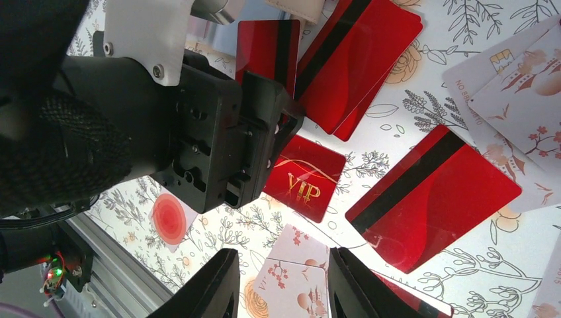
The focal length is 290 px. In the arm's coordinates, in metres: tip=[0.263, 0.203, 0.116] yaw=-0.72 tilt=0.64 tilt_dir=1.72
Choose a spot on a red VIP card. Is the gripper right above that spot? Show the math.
Red VIP card: pixel (444, 188)
Going straight down, the gripper lands at: (371, 205)
Gap right in the picture ≈ 0.042 m
Gap up in the picture ≈ 0.014 m
Picture right, in the arm's axes = (cos(yaw), sin(yaw)) = (cos(-0.72), sin(-0.72)) = (0.752, -0.659)
Picture up, in the arm's axes = (-sin(yaw), cos(yaw)) = (0.659, 0.752)
Move = gap right × picture right + gap up × picture up = 0.042 × (0.752, -0.659) + 0.014 × (0.659, 0.752) = (0.041, -0.017) m
New position = tip + move = (0.263, 0.203) + (0.041, -0.017) = (0.304, 0.186) m
Length of the move = √(0.041² + (-0.017)²) = 0.044 m
Lined up (within 0.02 m)? 0.044 ≥ 0.02, so no
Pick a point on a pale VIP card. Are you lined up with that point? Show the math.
Pale VIP card: pixel (468, 76)
Going straight down, the gripper lands at: (371, 205)
Gap right in the picture ≈ 0.053 m
Gap up in the picture ≈ 0.076 m
Picture right, in the arm's axes = (cos(yaw), sin(yaw)) = (cos(-0.72), sin(-0.72)) = (0.752, -0.659)
Picture up, in the arm's axes = (-sin(yaw), cos(yaw)) = (0.659, 0.752)
Move = gap right × picture right + gap up × picture up = 0.053 × (0.752, -0.659) + 0.076 × (0.659, 0.752) = (0.090, 0.022) m
New position = tip + move = (0.263, 0.203) + (0.090, 0.022) = (0.353, 0.225) m
Length of the move = √(0.090² + 0.022²) = 0.093 m
Lined up (within 0.02 m)? 0.093 ≥ 0.02, so no
